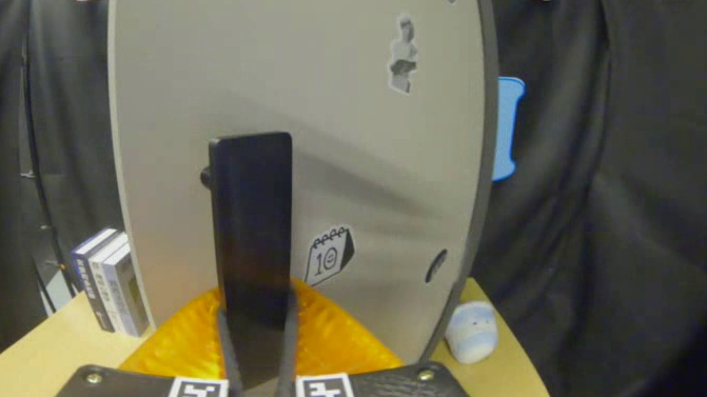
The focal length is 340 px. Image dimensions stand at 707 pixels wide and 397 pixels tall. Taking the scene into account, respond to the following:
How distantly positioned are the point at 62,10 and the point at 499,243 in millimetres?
1506

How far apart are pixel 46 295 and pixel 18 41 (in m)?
0.922

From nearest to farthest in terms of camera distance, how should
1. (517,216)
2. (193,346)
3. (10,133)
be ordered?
(193,346)
(10,133)
(517,216)

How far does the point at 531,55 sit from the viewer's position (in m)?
0.799

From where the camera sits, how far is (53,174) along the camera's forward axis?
707 millimetres

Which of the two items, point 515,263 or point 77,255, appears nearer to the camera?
point 77,255

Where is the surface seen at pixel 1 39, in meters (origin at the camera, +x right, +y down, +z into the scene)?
(-0.889, -0.455, 0.439)

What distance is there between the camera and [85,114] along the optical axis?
0.676 meters

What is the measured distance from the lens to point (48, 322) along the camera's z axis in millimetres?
555

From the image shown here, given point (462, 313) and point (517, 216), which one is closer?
point (462, 313)

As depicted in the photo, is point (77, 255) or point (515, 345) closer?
point (77, 255)

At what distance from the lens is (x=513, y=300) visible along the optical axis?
113.0 cm

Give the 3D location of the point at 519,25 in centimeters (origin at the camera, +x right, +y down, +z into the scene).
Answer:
(50.1, -50.2, 76.4)

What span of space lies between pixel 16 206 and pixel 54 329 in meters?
0.427

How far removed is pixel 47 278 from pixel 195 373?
116.8 cm

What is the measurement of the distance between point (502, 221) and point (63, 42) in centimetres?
138.6

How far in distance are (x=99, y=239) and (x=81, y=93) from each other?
0.462 meters

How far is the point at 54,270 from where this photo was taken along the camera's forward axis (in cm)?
77.7

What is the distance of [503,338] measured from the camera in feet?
2.310

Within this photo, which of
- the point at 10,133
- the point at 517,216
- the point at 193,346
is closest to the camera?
the point at 193,346

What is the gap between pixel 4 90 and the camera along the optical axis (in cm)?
51.1

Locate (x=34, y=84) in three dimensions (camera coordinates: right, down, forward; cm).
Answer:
(-86.3, -34.0, 59.5)

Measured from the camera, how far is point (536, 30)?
2.523 ft
